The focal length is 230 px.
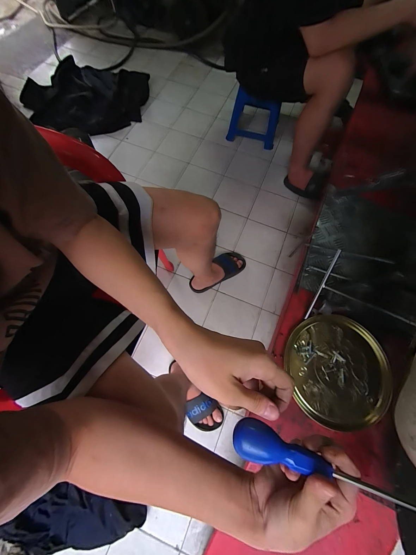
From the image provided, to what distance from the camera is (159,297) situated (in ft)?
0.83

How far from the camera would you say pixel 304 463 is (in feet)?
0.70

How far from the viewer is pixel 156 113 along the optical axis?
1.39 m

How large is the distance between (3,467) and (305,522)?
272mm

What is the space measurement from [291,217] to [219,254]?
43.2 cm

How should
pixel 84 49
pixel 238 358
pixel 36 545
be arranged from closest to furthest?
1. pixel 238 358
2. pixel 36 545
3. pixel 84 49

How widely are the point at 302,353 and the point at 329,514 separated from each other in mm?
375

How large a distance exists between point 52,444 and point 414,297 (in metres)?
0.84

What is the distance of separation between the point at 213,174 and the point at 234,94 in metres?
0.67

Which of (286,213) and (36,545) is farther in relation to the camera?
(286,213)

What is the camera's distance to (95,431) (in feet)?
0.91

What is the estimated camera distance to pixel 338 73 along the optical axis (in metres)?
0.76

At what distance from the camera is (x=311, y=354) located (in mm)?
572

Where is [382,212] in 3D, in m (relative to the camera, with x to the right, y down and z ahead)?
(0.553, -0.205, 0.723)

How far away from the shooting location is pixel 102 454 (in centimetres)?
26.3

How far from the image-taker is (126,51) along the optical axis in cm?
155.8

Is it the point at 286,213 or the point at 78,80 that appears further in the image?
the point at 78,80

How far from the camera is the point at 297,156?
1.01 meters

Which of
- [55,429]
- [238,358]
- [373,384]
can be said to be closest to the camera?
[238,358]

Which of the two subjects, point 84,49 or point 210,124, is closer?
point 210,124

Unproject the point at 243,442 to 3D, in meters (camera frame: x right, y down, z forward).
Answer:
(0.034, 0.159, 0.220)

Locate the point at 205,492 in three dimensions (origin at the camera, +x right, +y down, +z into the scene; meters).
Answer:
(-0.003, 0.239, 0.253)

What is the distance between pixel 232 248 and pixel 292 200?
1.309 feet
